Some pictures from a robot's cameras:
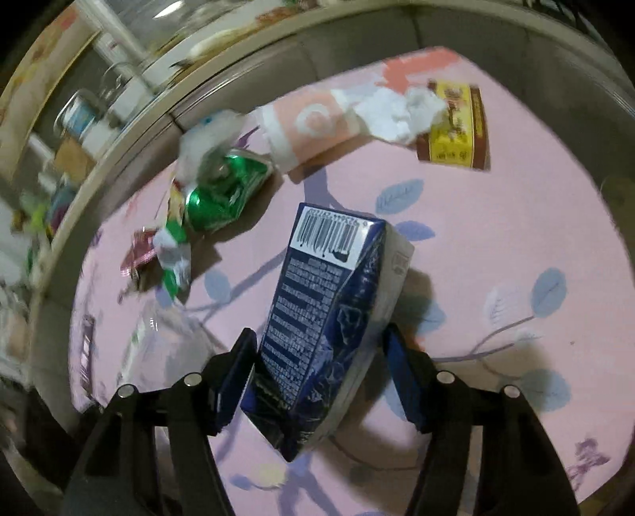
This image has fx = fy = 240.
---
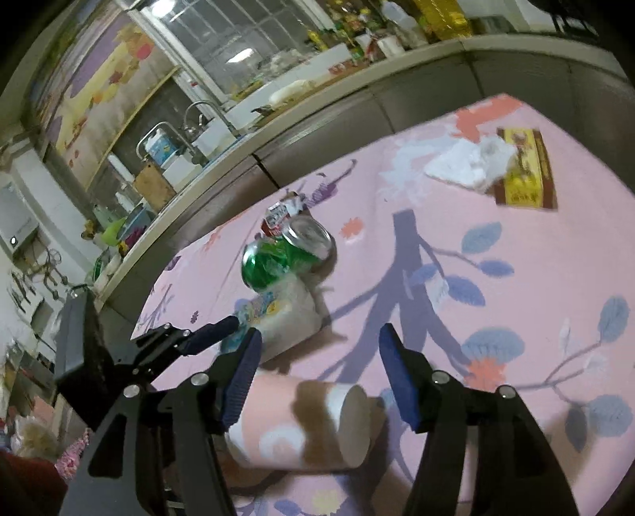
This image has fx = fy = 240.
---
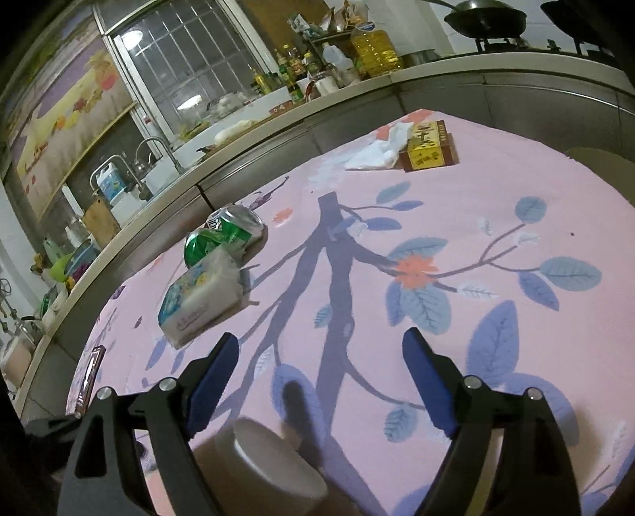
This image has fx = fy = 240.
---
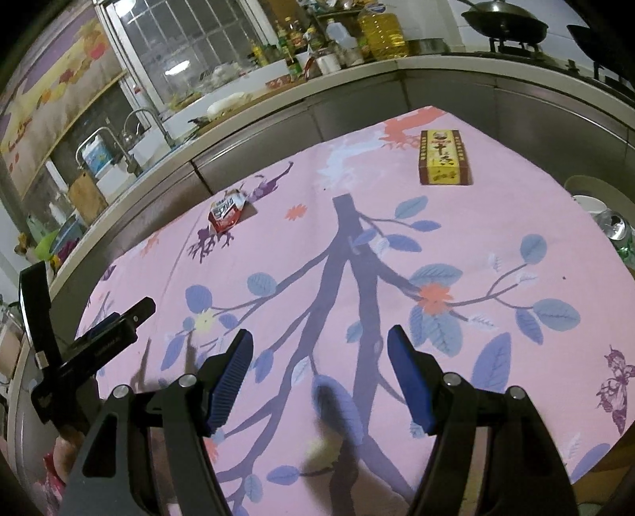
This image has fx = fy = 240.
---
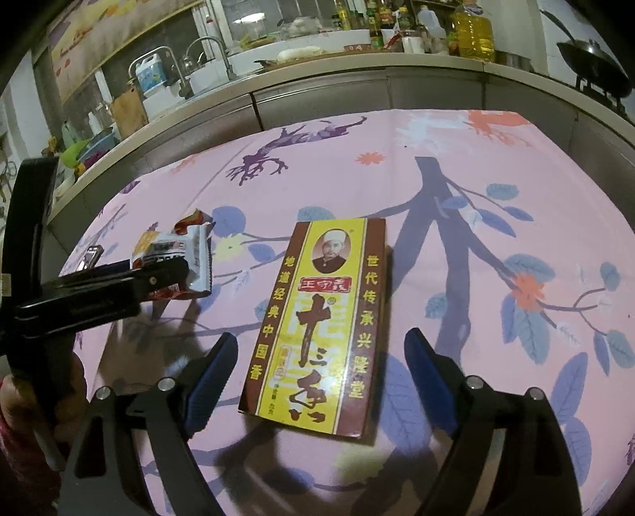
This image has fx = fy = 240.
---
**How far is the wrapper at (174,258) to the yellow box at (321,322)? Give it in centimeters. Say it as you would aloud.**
eleven centimetres

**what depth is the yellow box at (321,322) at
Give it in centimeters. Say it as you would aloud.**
eleven centimetres

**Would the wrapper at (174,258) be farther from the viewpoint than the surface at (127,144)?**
no

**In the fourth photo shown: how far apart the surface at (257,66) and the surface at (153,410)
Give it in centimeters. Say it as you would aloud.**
one hundred thirty-three centimetres

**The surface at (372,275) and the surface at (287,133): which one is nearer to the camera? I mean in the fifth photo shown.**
the surface at (372,275)

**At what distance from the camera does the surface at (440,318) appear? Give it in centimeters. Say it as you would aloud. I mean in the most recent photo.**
twelve centimetres

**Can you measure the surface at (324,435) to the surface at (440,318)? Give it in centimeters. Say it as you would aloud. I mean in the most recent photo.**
nine centimetres

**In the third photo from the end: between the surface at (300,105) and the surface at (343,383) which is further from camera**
the surface at (300,105)

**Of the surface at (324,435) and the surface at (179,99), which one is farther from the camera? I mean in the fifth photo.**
the surface at (179,99)

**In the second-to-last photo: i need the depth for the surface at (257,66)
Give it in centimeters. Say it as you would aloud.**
eighty-five centimetres

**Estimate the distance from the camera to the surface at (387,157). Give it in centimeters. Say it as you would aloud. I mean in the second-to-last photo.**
thirty-two centimetres

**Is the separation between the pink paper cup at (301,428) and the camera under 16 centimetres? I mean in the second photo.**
yes

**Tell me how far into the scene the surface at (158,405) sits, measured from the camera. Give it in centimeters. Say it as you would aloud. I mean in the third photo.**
six centimetres

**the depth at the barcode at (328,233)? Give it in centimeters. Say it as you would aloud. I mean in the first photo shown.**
ten centimetres

